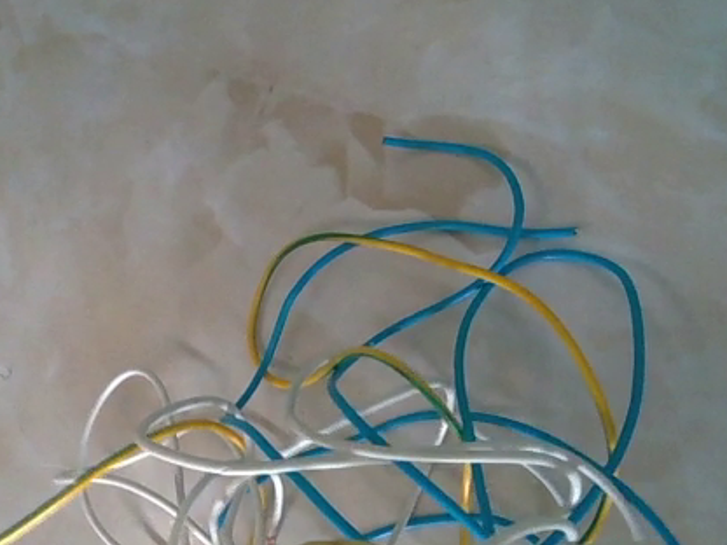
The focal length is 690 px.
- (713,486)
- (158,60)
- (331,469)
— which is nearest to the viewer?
(713,486)

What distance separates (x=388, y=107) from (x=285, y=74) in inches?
1.17

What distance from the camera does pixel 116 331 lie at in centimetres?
17.8

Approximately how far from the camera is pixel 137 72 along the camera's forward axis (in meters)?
0.191

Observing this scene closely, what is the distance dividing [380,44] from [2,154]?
0.382ft

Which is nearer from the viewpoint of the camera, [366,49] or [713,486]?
[713,486]

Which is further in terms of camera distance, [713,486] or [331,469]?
[331,469]

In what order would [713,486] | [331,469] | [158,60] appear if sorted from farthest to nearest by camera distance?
[158,60] → [331,469] → [713,486]

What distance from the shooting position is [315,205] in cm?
16.7

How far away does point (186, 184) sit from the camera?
0.179 metres

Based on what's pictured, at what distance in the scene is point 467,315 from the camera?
0.495 feet

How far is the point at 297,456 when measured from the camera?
0.510 feet

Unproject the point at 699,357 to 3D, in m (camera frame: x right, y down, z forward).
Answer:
(0.066, 0.017, 0.137)

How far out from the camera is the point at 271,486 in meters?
0.158

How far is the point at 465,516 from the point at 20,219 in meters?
0.147

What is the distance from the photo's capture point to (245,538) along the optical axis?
15.7 cm

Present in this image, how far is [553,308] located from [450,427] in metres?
0.034

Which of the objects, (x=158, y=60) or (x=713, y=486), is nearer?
(x=713, y=486)

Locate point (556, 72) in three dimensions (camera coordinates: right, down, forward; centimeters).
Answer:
(4.2, -4.4, 15.6)

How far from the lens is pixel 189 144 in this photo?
0.595ft

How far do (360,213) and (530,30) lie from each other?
56 millimetres

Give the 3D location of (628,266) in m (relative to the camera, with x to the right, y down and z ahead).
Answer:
(0.054, -0.001, 0.144)

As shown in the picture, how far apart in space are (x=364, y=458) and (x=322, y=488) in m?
0.014
